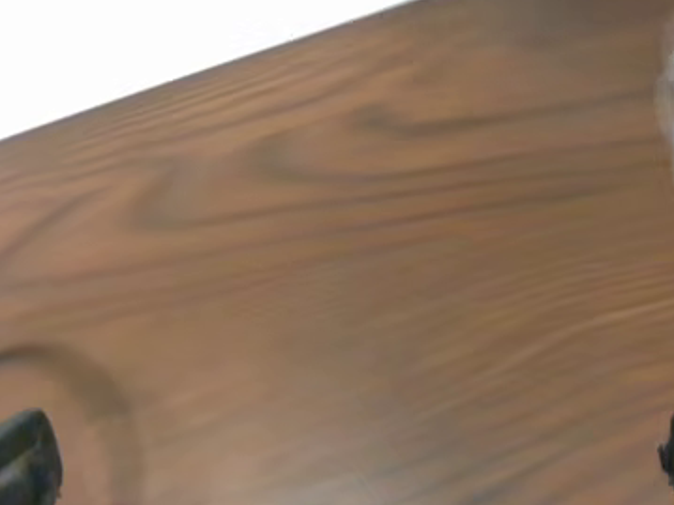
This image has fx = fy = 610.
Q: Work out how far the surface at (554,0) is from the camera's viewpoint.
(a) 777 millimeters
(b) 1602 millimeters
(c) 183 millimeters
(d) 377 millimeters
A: d
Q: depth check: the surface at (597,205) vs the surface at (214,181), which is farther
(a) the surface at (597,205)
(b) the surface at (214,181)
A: b
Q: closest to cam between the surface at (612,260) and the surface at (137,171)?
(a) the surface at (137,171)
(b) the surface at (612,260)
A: b
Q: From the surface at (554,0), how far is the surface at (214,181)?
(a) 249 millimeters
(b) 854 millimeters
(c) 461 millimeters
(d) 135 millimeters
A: a
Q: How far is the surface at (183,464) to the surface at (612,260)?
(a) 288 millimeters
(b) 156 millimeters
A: a
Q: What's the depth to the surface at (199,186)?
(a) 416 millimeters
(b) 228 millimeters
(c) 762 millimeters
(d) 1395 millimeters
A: a
